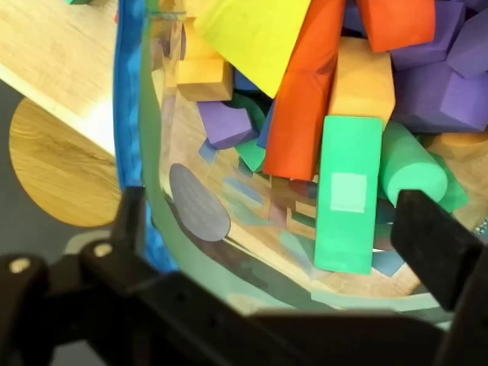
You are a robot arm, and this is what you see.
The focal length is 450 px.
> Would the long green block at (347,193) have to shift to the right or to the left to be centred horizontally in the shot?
left
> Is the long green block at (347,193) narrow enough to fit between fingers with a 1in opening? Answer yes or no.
no
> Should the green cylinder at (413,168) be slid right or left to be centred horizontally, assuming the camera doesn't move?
left
